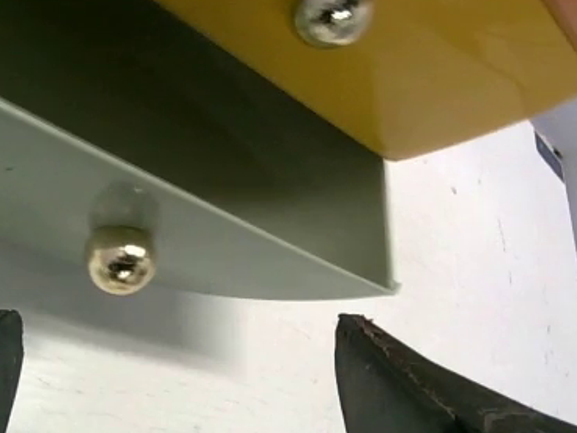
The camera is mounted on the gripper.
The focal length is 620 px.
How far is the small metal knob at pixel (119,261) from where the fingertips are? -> 0.046 m
